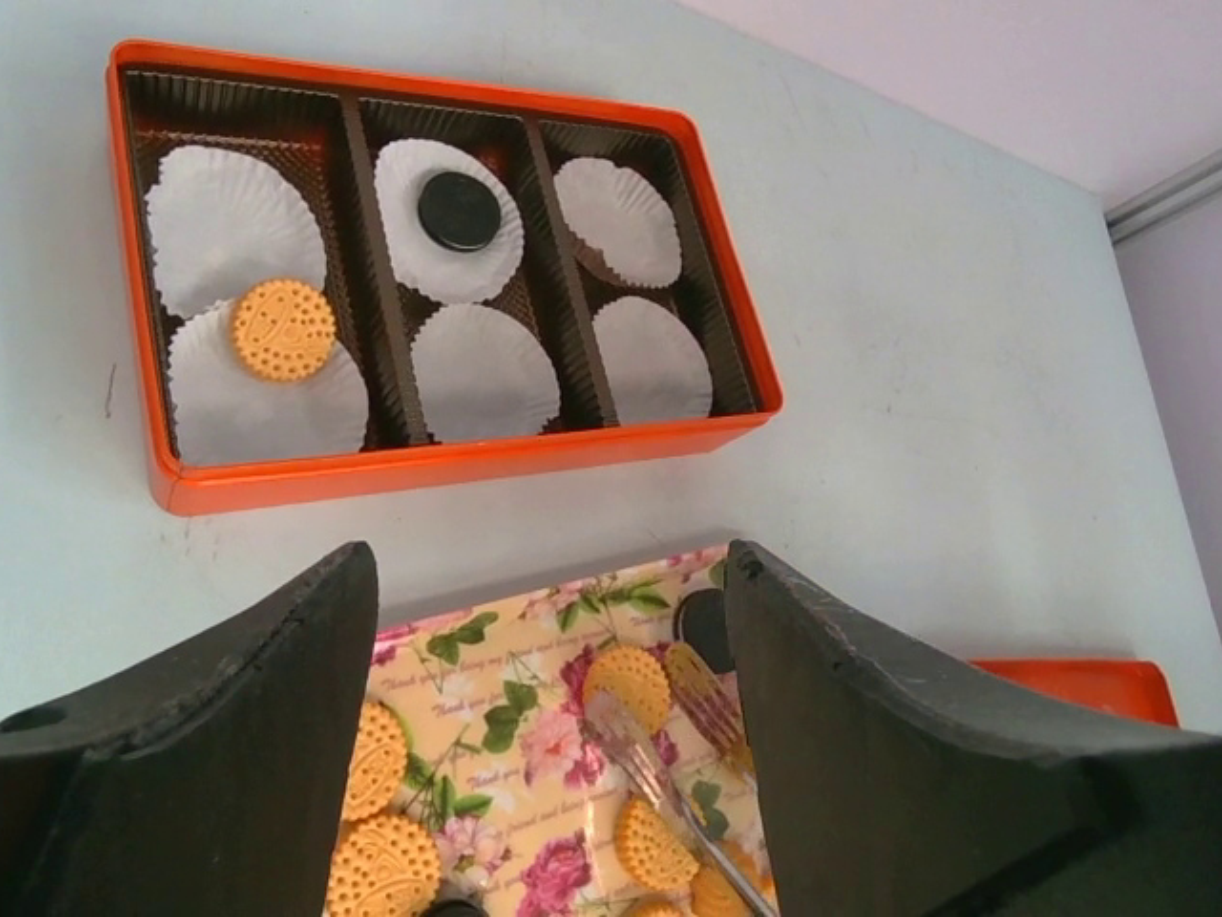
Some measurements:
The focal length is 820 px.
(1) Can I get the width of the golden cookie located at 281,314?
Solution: It measures about 4.6cm.
